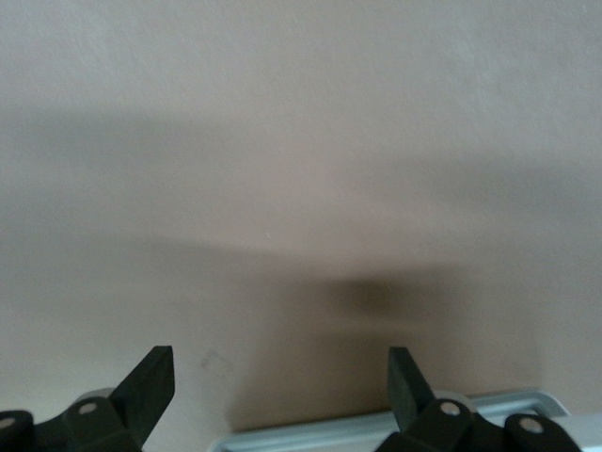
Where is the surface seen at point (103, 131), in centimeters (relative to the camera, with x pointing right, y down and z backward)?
(-13.1, -6.4, -23.6)

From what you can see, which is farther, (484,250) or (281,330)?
(281,330)

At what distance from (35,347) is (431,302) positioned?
320 millimetres

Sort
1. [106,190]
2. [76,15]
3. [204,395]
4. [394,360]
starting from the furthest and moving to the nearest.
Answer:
[204,395], [106,190], [76,15], [394,360]

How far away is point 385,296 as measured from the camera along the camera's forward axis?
27.1 centimetres

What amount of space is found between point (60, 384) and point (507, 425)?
0.348 metres

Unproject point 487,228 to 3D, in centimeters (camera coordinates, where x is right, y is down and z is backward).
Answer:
(12.7, -0.1, -25.1)

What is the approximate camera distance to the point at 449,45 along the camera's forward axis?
213mm

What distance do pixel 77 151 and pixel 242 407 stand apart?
0.781 ft

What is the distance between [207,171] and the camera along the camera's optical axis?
0.243 m

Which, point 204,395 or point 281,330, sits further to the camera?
point 204,395

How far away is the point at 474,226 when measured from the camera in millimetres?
251

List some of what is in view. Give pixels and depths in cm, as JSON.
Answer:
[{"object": "pale strip", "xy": [376, 432], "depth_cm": 29.6}]

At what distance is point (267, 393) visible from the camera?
1.005 feet

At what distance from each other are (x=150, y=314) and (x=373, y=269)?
0.175 metres

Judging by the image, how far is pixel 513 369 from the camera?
11.47 inches

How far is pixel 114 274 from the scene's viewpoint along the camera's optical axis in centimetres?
27.2

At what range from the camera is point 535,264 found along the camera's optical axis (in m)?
0.259
